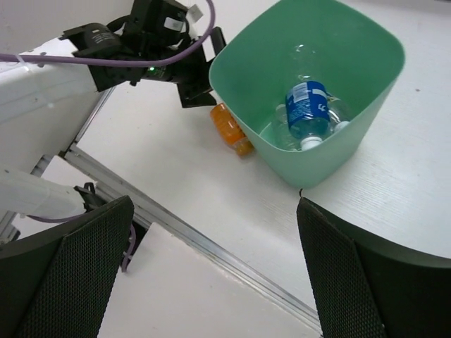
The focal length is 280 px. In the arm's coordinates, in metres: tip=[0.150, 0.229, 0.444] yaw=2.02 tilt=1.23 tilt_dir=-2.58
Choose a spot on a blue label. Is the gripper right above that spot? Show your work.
Blue label: pixel (306, 105)
Going straight down, the gripper lands at: (290, 249)
Error right in the image ≈ 0.055 m
Error up in the image ≈ 0.186 m
Image right, in the arm's axes = (cos(yaw), sin(yaw)) = (cos(2.02), sin(2.02)) = (-0.434, 0.901)
Image up, in the arm's axes = (-sin(yaw), cos(yaw)) = (-0.901, -0.434)
Move = error right × image right + error up × image up = 0.055 × (-0.434, 0.901) + 0.186 × (-0.901, -0.434) = (-0.191, -0.031) m
Goal = tip + move = (0.150, 0.229) + (-0.191, -0.031) = (-0.041, 0.198) m
Length of the move = √((-0.191)² + (-0.031)²) = 0.193 m
Lined up (within 0.02 m)? 0.193 ≥ 0.02, so no
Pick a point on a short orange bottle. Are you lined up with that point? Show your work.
Short orange bottle: pixel (231, 129)
Going straight down, the gripper lands at: (290, 249)
Error right in the image ≈ -0.100 m
Error up in the image ≈ 0.244 m
Image right, in the arm's axes = (cos(yaw), sin(yaw)) = (cos(2.02), sin(2.02)) = (-0.434, 0.901)
Image up, in the arm's axes = (-sin(yaw), cos(yaw)) = (-0.901, -0.434)
Move = error right × image right + error up × image up = -0.100 × (-0.434, 0.901) + 0.244 × (-0.901, -0.434) = (-0.176, -0.196) m
Goal = tip + move = (0.150, 0.229) + (-0.176, -0.196) = (-0.026, 0.033) m
Length of the move = √((-0.176)² + (-0.196)²) = 0.263 m
Lined up (within 0.02 m)? 0.263 ≥ 0.02, so no
